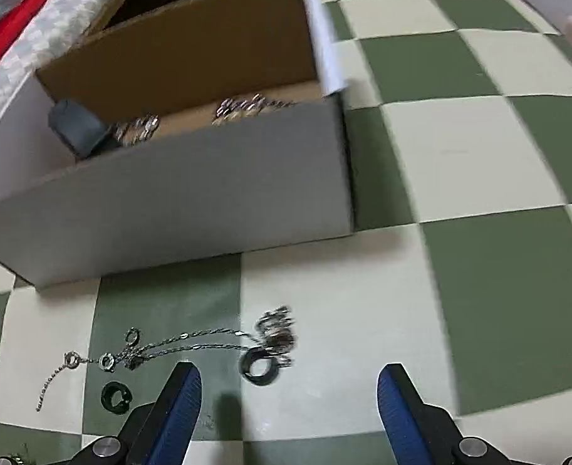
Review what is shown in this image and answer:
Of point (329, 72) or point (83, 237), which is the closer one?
point (329, 72)

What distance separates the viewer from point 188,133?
11.1 centimetres

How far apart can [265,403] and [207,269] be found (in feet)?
0.212

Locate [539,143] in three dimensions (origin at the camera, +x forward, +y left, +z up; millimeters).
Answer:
(169, -132, 50)

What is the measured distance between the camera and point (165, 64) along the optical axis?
0.690 feet

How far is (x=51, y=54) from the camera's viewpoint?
509mm

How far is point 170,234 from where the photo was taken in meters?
0.154

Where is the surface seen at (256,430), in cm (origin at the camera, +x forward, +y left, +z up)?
(12.5, 1.1, -7.1)

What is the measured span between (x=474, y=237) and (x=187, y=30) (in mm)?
183

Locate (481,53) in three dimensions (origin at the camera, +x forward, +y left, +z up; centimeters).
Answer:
(21.9, -13.1, 12.5)

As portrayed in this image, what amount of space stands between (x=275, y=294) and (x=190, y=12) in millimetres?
159

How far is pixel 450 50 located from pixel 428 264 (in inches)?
6.56

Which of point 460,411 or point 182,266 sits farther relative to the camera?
point 182,266

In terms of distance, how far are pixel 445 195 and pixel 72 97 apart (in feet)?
0.760

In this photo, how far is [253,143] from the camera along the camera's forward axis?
117 millimetres

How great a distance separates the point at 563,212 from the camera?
0.477ft

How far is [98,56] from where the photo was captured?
198 mm

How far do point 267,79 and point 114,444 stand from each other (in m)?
0.211

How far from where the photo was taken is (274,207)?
0.473ft

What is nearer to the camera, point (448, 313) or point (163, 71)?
point (448, 313)

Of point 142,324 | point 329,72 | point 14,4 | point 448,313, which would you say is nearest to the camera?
point 329,72

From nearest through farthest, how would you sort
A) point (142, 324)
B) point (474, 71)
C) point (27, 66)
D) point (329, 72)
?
1. point (329, 72)
2. point (142, 324)
3. point (474, 71)
4. point (27, 66)

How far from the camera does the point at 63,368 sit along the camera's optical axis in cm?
15.5
